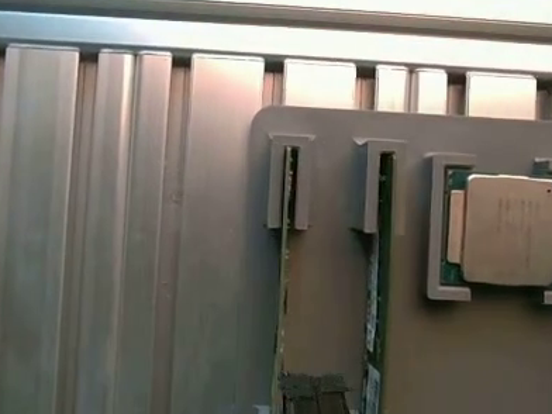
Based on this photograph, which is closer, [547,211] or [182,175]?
[547,211]

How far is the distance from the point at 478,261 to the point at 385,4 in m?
0.12

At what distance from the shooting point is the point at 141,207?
0.24 metres

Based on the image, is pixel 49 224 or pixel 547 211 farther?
pixel 49 224

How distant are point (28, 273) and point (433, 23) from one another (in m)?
0.21

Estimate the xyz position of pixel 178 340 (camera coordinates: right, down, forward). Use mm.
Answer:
(-41, 56, 238)

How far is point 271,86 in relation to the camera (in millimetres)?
242

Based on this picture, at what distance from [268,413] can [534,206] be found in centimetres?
13.4

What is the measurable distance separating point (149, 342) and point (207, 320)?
0.03m

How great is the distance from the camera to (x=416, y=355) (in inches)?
9.10

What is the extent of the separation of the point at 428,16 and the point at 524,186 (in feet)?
0.28

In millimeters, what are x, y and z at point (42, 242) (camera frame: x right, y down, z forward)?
(-99, 15, 237)

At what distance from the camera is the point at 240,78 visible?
236 mm

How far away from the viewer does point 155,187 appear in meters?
0.24

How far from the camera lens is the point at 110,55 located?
236 millimetres

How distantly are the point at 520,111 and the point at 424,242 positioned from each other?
7.3cm

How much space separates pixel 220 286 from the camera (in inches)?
9.31

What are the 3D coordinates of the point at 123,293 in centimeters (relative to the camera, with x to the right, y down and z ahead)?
(-6.4, 3.6, 23.8)

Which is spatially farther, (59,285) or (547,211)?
(59,285)

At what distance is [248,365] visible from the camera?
0.24 meters

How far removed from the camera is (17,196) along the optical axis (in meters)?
0.24
